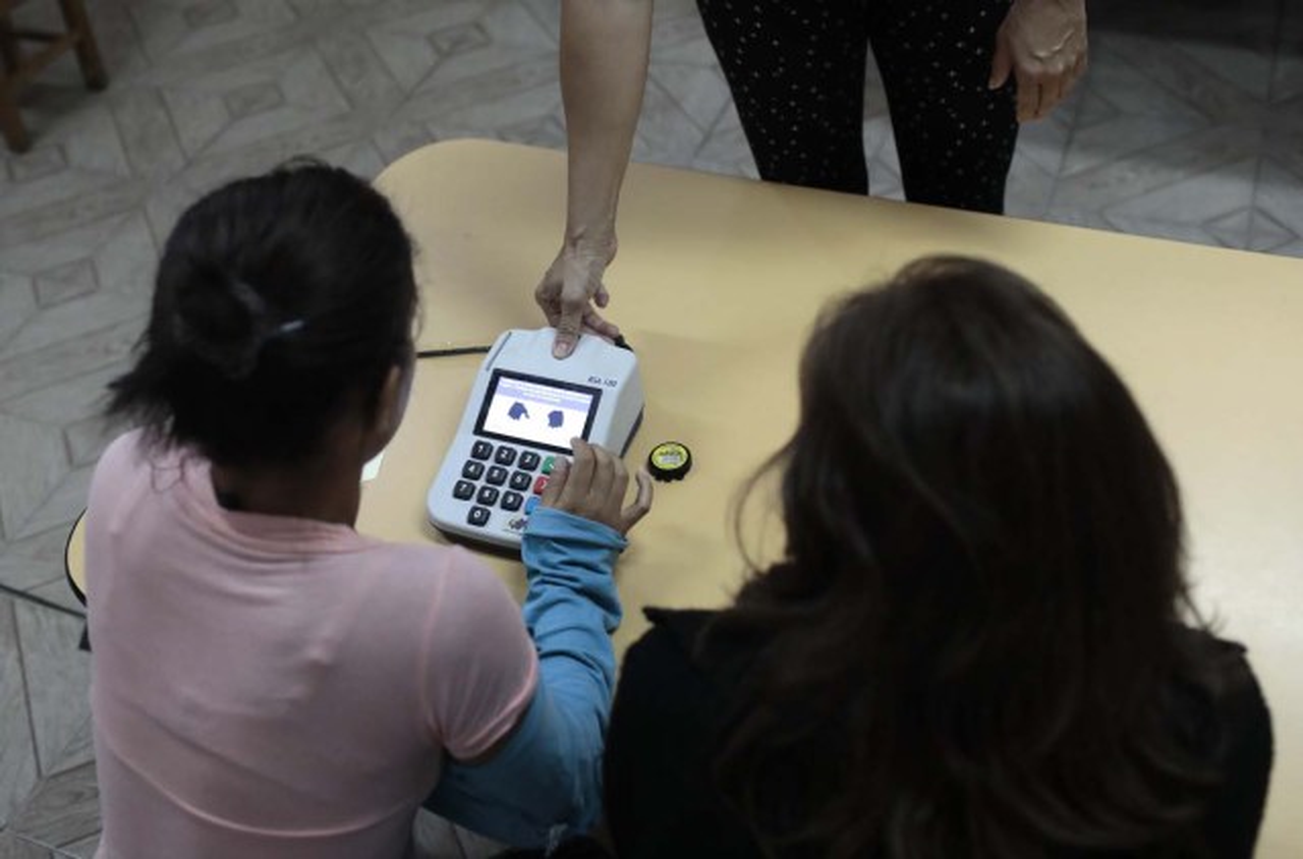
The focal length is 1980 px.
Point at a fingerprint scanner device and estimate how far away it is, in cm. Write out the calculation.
Position in the image: (530, 430)
Edge pixels: (438, 528), (609, 345)
Apparent span = √((609 - 438)² + (528 - 345)²) = 250 px
True span ≈ 21.0 cm
Depth = focal length · true span / apparent span = 1980 · 21.0 / 250 = 166.3 cm
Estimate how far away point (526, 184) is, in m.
1.979
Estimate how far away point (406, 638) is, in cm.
134.9
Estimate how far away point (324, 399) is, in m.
1.325
